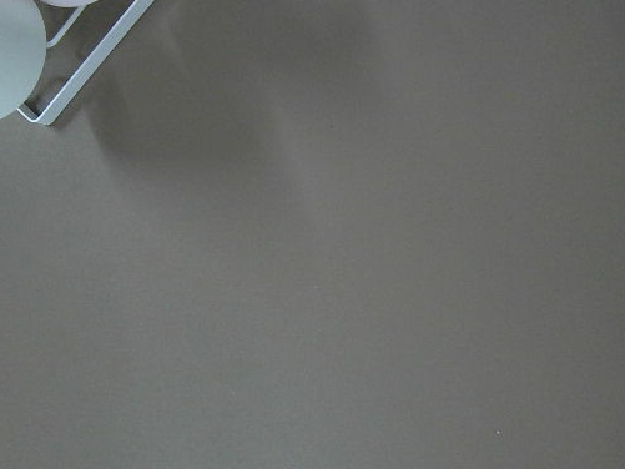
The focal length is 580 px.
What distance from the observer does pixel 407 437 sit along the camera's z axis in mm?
352

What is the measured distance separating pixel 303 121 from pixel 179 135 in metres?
0.08

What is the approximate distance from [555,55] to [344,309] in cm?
19.3

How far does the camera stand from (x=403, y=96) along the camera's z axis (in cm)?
34.1

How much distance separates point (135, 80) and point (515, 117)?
0.767 ft

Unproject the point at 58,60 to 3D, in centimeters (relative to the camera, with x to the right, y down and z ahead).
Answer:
(-16.3, -11.2, 37.1)

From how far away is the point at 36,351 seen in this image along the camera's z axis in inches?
15.13

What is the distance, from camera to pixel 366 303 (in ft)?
1.15

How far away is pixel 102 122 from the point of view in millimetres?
370

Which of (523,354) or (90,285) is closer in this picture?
(523,354)

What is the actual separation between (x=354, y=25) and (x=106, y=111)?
0.542 feet

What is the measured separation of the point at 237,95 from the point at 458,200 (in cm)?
14.8

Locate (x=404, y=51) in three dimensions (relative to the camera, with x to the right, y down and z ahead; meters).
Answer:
(0.055, -0.109, 0.340)

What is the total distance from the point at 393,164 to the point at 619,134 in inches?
5.07

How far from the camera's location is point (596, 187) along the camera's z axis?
0.33 metres

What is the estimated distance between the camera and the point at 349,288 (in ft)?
1.16

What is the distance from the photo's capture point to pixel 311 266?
355mm

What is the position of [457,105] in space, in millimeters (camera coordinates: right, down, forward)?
(85, -76, 337)

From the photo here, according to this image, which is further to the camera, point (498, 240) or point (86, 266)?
point (86, 266)

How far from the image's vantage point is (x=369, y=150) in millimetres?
346
